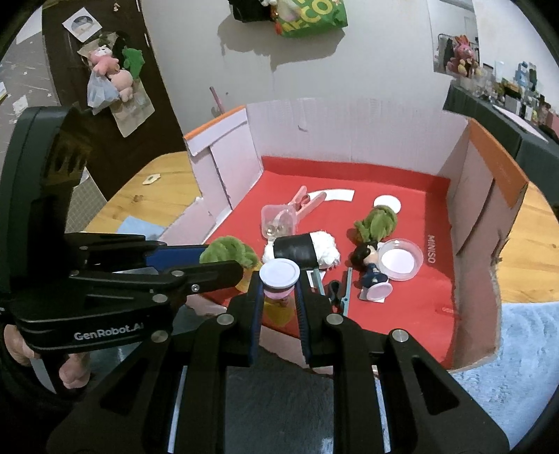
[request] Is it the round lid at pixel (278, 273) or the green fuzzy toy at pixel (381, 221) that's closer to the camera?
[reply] I'd say the round lid.
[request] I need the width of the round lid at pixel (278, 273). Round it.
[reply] Just about 2 cm.
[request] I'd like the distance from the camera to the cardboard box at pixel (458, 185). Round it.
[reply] That's 18 cm.
